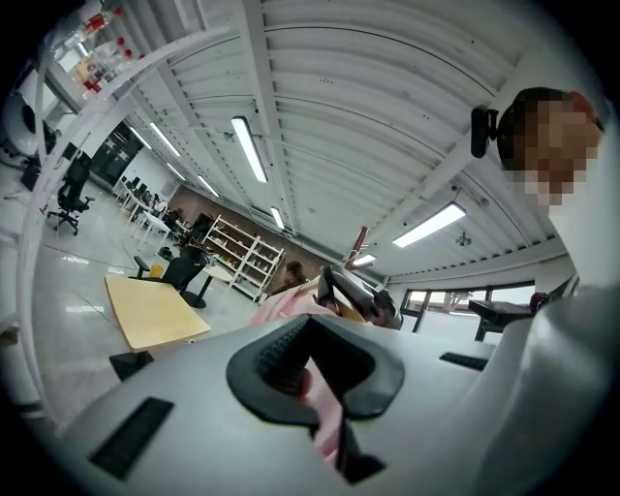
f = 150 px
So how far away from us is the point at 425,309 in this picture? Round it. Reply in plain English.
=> Depth: 304 centimeters.
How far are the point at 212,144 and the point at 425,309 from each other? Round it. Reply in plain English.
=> Roughly 639 centimeters.
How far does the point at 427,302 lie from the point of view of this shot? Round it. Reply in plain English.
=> Its depth is about 305 centimeters.
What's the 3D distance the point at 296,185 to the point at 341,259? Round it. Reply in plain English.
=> The distance is about 280 centimeters.
